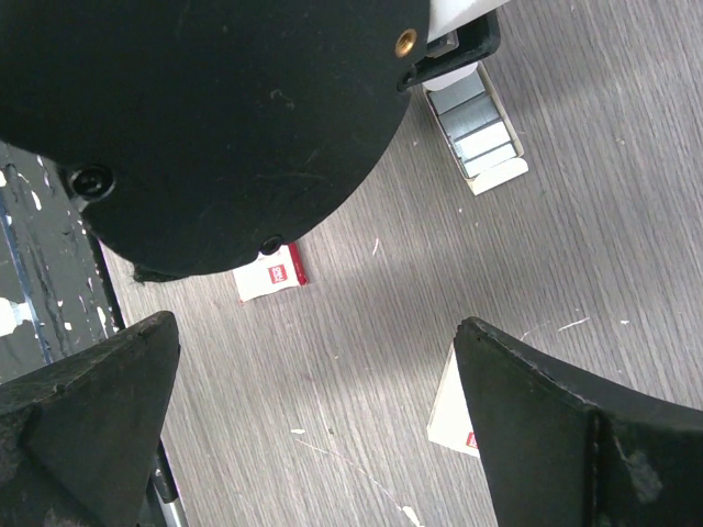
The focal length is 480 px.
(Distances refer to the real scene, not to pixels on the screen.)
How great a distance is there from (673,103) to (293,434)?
27.5cm

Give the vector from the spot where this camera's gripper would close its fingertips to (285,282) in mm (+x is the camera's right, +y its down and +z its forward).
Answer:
(-27, -9, 121)

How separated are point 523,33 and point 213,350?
10.02 inches

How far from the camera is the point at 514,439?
0.345ft

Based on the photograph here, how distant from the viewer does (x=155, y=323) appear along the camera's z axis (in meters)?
0.130

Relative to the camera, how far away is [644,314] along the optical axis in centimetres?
25.4

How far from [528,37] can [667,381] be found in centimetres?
19.4

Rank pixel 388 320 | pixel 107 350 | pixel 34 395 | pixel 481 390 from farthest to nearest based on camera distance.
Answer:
pixel 388 320
pixel 481 390
pixel 107 350
pixel 34 395

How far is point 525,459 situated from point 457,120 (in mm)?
193

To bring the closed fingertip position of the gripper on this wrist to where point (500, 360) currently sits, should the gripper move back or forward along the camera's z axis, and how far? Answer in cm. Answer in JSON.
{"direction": "back", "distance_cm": 3.5}

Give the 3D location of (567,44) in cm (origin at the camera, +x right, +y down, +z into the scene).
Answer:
(11.1, -11.3, 25.1)

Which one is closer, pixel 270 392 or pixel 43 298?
pixel 270 392

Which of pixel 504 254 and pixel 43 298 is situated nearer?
pixel 504 254

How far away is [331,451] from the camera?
0.949 feet

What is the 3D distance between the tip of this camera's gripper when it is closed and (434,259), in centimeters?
13.7

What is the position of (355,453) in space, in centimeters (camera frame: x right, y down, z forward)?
(0.2, 11.6, 28.7)

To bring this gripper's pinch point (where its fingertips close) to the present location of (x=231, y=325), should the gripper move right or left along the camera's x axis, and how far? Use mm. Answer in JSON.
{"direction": "left", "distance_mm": 64}

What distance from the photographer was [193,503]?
0.309 metres

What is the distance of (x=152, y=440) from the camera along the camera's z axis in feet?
0.404

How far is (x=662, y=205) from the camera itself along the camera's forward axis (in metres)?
0.249

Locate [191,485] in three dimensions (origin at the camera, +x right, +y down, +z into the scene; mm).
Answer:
(-107, 148, 308)

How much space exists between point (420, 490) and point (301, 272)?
14.7 cm

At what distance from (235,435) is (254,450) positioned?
15mm

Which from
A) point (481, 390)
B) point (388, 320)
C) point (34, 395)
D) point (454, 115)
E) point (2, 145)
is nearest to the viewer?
point (34, 395)

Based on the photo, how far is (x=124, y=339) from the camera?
0.114 metres

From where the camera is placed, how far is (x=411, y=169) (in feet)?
0.883

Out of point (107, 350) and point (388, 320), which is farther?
point (388, 320)
